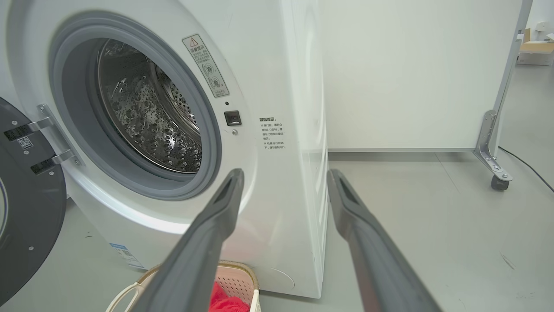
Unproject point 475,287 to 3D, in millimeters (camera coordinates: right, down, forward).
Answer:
(408, 268, 411)

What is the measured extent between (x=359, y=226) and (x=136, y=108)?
50.0 cm

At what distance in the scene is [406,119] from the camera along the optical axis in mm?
719

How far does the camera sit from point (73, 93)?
1.067 feet

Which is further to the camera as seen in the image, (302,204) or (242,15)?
(302,204)

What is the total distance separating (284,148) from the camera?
0.25 metres

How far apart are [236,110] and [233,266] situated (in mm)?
306

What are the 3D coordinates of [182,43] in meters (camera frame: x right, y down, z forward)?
(-0.100, -0.122, 0.228)

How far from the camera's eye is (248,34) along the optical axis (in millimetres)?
197

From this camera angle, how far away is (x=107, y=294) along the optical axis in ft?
1.72

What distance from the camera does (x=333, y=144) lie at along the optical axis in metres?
0.84

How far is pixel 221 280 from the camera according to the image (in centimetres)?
43.2

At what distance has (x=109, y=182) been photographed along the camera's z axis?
15.70 inches

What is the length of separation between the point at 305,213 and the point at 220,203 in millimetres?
237

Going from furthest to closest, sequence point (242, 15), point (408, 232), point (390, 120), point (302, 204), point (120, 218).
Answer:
point (390, 120), point (408, 232), point (120, 218), point (302, 204), point (242, 15)

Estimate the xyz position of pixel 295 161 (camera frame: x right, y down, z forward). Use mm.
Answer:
(25, 7, 257)

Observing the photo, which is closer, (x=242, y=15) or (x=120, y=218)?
(x=242, y=15)

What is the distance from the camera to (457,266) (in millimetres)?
454

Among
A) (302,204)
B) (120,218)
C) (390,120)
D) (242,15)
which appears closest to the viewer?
(242,15)

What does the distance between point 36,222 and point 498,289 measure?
2.840 ft

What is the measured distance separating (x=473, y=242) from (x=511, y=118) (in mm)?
854

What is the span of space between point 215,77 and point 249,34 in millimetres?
67

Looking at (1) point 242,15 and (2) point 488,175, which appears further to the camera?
(2) point 488,175
